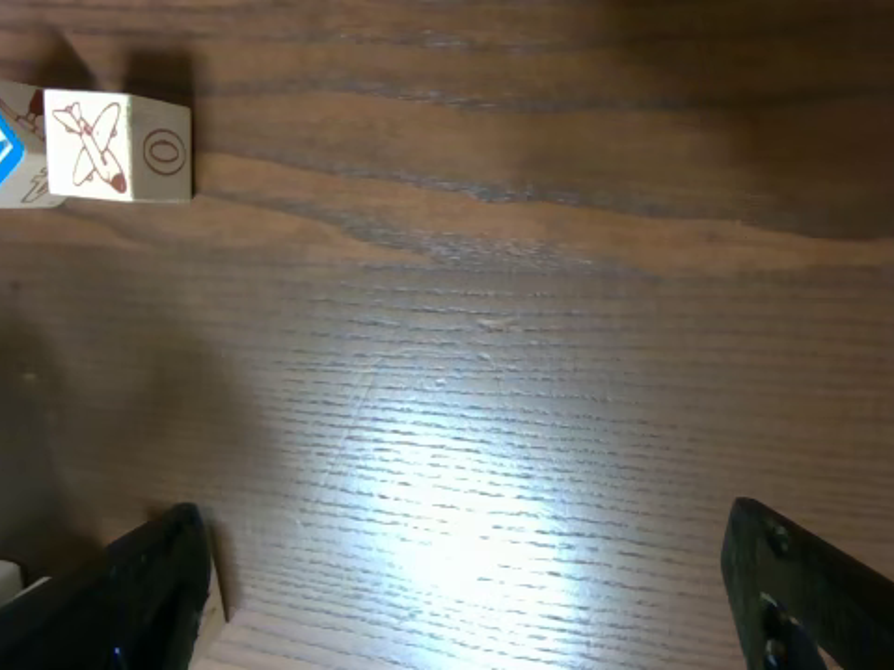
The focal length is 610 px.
The cream picture block @ (118,133) sits on which side of the fingers, left or right?
Answer:
Left.
how far up or down should you move the gripper, in its own frame, to line up on the cream picture block @ (118,133)?
Answer:
Up: 2.0 inches.
How far in the gripper's pointing direction does the cream picture block @ (118,133) lie beyond the fingertips?
Answer:
4.2 inches.
